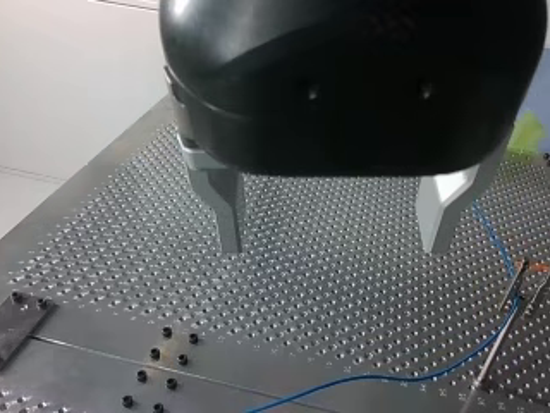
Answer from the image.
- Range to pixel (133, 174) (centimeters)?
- Roughly 82.7cm.
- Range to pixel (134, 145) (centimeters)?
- Roughly 90.6cm.
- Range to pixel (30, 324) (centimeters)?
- Roughly 55.3cm.
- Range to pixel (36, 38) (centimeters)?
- Roughly 172.5cm.
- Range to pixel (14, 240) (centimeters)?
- Roughly 66.8cm.
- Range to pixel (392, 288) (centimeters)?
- Roughly 66.0cm.
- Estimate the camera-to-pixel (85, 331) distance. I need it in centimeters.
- Roughly 55.7cm.
